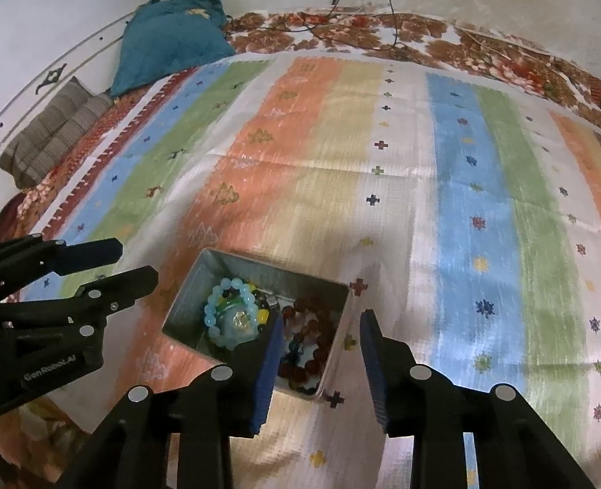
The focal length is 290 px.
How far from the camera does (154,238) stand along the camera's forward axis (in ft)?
1.11

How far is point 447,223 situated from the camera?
0.30 metres

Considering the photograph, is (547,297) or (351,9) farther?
(351,9)

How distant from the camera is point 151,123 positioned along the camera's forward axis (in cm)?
53.0

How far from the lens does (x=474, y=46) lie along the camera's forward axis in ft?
1.85

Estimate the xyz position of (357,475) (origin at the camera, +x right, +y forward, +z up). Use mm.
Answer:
(41, 168, -184)

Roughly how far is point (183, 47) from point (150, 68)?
0.11m

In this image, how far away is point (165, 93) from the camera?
607 mm

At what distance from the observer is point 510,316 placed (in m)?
0.23

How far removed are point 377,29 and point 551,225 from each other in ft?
2.43

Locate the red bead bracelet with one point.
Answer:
(312, 330)

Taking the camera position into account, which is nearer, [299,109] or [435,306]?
[435,306]

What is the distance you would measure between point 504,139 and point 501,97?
0.20 m

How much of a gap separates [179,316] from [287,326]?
0.10 metres

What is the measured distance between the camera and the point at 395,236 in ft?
0.99

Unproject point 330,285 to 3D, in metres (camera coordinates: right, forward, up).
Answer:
(0.023, 0.218, -0.032)

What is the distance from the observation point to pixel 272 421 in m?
0.21

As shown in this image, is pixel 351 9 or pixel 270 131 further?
pixel 351 9
